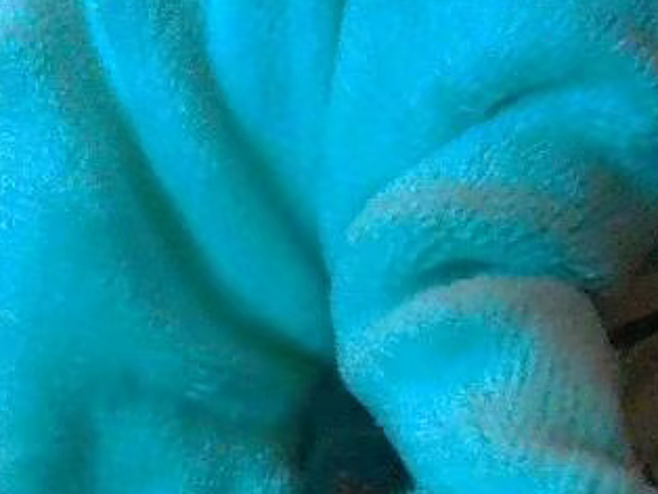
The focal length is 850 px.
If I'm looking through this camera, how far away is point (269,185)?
3.5 in
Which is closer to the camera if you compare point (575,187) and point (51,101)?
Point (575,187)
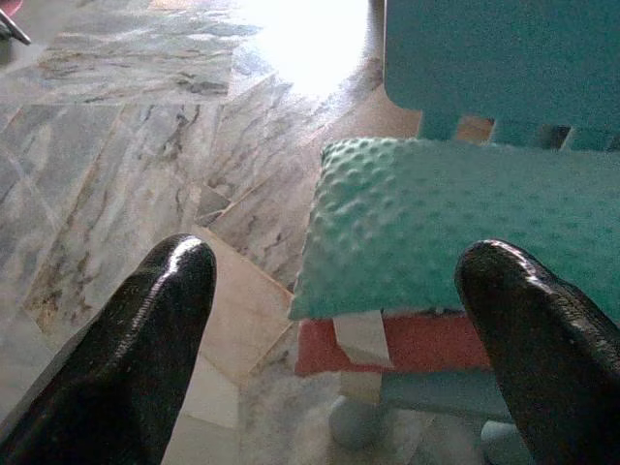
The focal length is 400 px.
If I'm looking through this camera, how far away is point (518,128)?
19.1 in
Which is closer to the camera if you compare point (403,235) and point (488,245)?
Point (488,245)
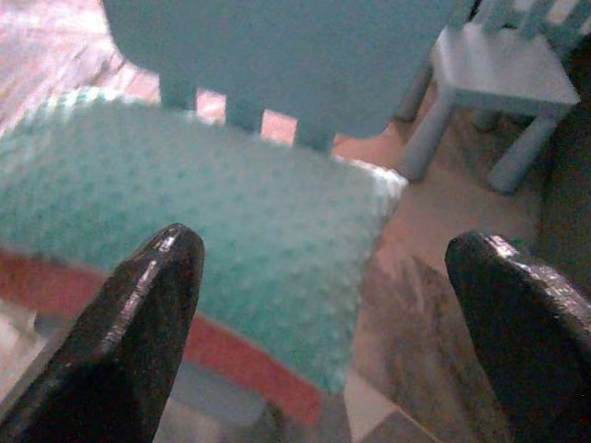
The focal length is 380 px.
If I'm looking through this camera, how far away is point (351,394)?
28.8 in
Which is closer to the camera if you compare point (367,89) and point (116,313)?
Point (116,313)
